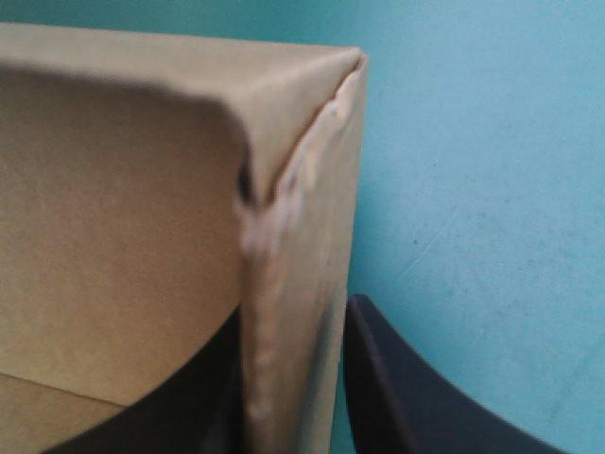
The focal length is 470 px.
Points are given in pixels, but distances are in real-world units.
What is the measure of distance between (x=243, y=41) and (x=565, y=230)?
0.179 m

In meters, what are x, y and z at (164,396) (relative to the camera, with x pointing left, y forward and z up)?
(0.021, 0.073, -0.030)

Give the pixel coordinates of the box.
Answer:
(124, 218)

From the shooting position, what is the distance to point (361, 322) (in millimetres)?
102

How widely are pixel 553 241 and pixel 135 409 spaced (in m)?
0.200

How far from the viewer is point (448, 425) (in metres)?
0.067

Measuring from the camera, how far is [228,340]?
9.3 centimetres

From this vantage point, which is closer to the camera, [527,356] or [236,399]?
[236,399]

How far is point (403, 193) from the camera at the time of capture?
22.8 cm

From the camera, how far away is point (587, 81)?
224mm

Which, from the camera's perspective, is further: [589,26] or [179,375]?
[589,26]

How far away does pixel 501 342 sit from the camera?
0.210 meters

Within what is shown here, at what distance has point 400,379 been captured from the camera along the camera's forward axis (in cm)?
8.0

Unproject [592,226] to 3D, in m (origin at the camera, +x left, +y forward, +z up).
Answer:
(-0.131, 0.212, -0.010)

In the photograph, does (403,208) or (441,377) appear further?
(403,208)

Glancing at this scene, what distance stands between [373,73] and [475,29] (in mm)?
55

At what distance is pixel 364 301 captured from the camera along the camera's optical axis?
115mm

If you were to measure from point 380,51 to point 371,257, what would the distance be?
0.107 m
